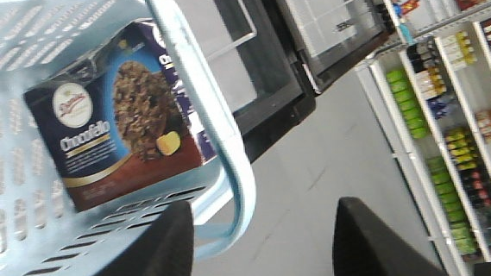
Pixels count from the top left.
In the gripper frame, how far must I translate up or down so I'm aligned with the light blue basket located at (38, 15)?
[a] up by 3 cm
[b] down by 3 cm
a
The gripper must shift which way to line up with the cookies located at (121, 122), left or right?
[a] left
[b] right
a
Lateral offset direction of the light blue basket located at (38, 15) relative to the TCP: left or right?
[a] left
[b] right
a
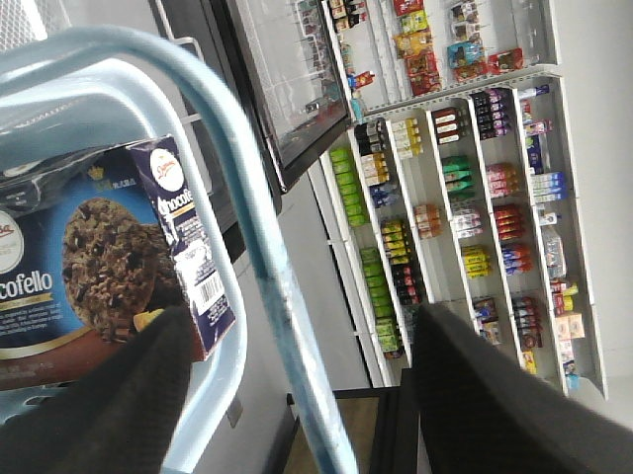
In the gripper frame, how far must I translate up or down so I'm aligned with the light blue plastic basket located at (217, 405)?
[a] up by 13 cm
[b] down by 13 cm
b
The gripper must shift which way to line up with the handle located at (237, 172), left or right?
[a] left
[b] right
a
Lateral offset direction of the light blue plastic basket located at (217, 405) relative to the TCP: left or right?
[a] right
[b] left
b
